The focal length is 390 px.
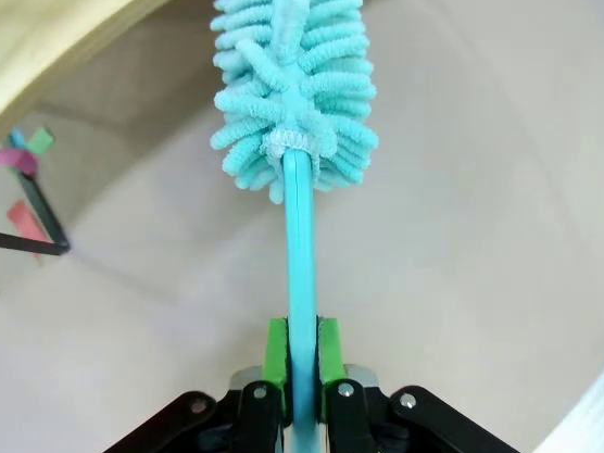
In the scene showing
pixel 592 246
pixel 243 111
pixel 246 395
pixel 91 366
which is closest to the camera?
pixel 246 395

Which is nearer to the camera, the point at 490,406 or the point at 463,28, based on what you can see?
the point at 490,406

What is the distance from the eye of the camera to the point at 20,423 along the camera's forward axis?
0.25 m

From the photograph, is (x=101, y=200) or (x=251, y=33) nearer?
(x=251, y=33)

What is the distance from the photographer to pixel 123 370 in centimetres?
26.5

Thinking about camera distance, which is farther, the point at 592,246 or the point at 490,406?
the point at 592,246

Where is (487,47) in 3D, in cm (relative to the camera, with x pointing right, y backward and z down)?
(17.5, -31.8, -16.9)

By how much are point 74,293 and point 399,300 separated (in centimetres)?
25.0

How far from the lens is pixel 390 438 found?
0.310 feet

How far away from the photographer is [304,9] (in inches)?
4.78

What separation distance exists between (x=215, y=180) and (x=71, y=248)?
0.13 meters

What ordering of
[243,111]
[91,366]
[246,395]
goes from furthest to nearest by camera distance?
[91,366] > [243,111] > [246,395]

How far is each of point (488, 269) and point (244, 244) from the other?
0.19m

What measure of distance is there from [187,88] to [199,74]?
1.6 cm

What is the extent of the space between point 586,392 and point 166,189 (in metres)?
0.41

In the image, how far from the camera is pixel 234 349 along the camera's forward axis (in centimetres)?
27.2

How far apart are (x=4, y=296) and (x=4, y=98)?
0.22 metres

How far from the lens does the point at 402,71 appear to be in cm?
30.8

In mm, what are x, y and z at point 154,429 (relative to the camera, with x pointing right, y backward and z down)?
(-39, -90, 54)

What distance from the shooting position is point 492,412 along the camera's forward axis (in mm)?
275

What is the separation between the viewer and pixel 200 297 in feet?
0.91

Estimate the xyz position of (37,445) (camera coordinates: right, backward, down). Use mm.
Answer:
(-228, -248, 191)

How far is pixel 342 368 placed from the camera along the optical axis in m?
0.12
